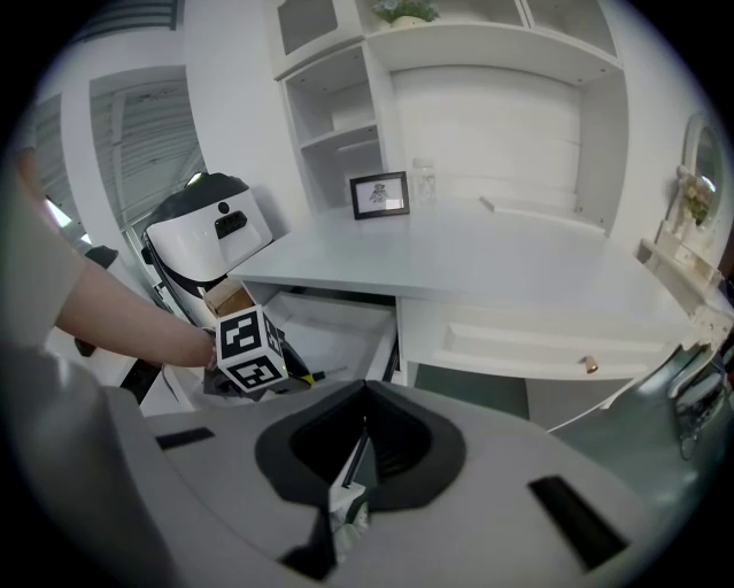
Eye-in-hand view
Between the point at (426, 164) and the point at (370, 281), the one that comes first in depth is the point at (370, 281).
The segment joining the point at (306, 261) and the point at (370, 281) has a length of 0.146 meters.
The point at (306, 261) has a depth from the camera of 0.288 meters.
Of the point at (345, 241) and the point at (358, 140), the one nearer the lens is the point at (345, 241).
In camera coordinates, the point at (347, 151) has a depth of 0.582 meters.
The depth of the point at (298, 191) is 0.782 meters.
distance from the point at (358, 140) to the point at (426, 164) is roughly 0.268 meters
